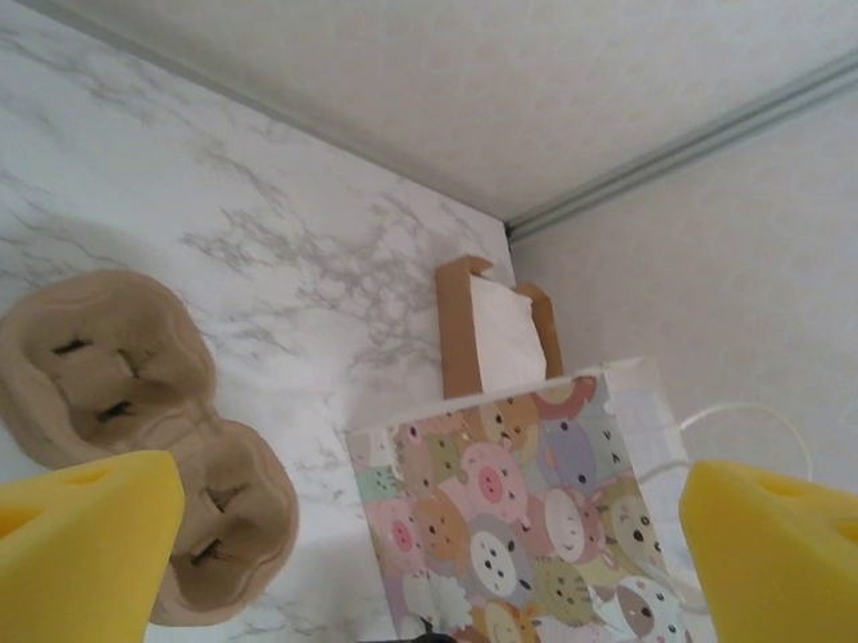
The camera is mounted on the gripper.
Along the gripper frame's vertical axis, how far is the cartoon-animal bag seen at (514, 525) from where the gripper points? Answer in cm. 24.9 down
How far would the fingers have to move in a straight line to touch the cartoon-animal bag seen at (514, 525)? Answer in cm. 32.1
